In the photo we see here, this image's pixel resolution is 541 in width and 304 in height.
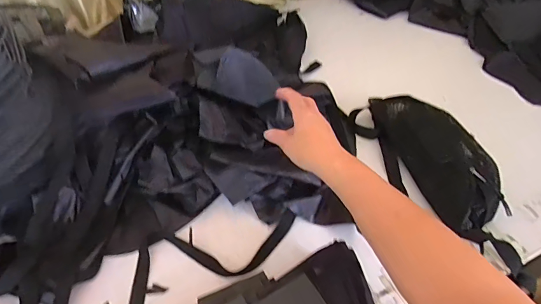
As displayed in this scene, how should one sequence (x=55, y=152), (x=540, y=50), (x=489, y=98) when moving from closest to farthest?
(x=55, y=152), (x=489, y=98), (x=540, y=50)

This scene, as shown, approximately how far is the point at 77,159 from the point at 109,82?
0.427ft

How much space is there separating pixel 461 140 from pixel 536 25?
47.9 cm

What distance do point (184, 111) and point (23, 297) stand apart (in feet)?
1.091

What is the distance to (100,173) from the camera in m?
0.537

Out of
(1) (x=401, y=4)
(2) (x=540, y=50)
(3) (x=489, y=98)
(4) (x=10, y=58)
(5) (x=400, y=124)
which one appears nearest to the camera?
(4) (x=10, y=58)

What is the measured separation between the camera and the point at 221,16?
2.720ft

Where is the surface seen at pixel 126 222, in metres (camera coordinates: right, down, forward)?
(-0.219, 0.108, 0.555)

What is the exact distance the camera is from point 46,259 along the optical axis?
19.55 inches

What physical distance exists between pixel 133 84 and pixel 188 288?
0.323 metres

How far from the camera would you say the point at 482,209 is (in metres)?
0.545

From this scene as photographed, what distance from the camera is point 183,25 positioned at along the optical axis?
30.34 inches

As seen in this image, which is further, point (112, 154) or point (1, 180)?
point (112, 154)

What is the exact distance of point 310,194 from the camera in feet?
1.973

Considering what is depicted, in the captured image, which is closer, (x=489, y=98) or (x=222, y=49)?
(x=222, y=49)

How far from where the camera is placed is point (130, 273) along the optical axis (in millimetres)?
512

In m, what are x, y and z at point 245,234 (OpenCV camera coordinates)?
(-0.037, 0.126, 0.552)

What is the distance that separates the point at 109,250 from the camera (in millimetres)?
534

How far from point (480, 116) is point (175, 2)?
67.3 cm

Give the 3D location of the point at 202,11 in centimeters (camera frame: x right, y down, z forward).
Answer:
(-15.3, -31.5, 81.6)

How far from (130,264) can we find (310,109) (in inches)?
13.19

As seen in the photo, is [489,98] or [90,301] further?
[489,98]

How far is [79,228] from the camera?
1.736 feet
